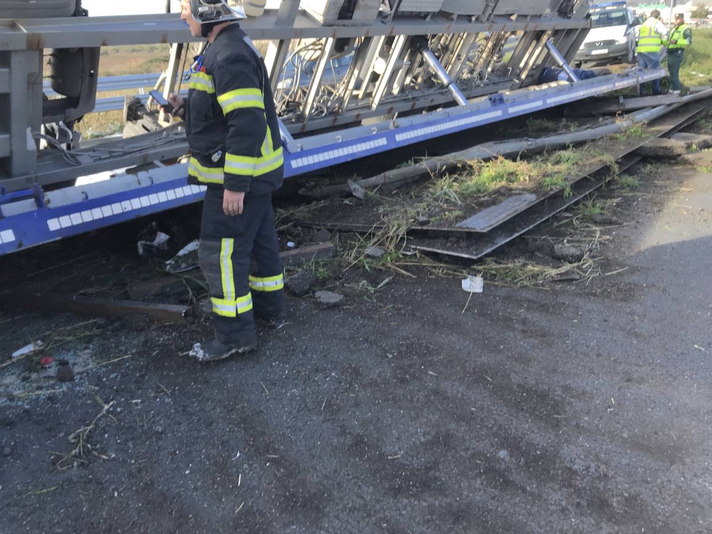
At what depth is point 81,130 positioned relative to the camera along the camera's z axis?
31.0 feet

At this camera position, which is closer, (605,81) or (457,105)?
(457,105)

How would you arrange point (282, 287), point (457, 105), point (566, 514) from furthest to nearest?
point (457, 105) > point (282, 287) > point (566, 514)

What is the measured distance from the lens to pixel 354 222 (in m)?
5.27

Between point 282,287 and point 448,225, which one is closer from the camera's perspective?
point 282,287

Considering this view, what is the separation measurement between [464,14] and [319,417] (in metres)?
5.79

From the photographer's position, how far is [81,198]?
395 cm

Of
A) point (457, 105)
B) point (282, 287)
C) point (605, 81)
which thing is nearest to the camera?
point (282, 287)

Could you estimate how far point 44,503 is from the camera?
258 cm

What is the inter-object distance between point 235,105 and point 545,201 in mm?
3329

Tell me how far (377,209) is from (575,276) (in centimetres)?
174

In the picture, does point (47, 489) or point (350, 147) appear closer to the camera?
point (47, 489)

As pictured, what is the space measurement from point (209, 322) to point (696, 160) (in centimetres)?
609

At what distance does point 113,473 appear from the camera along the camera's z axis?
2747 millimetres

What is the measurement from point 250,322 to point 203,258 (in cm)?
44

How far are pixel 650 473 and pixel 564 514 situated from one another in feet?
1.57

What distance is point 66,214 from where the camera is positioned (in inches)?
152

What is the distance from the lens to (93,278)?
4.62m

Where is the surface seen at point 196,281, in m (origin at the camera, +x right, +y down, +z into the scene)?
(-1.09, 0.10, 4.39)

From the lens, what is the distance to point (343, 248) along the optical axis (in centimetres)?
501

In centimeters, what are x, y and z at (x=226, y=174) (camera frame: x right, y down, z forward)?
(-65, -46, 322)

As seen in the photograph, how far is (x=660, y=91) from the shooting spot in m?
10.9

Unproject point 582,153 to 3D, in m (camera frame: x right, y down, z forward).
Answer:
(2.38, -1.19, 6.70)
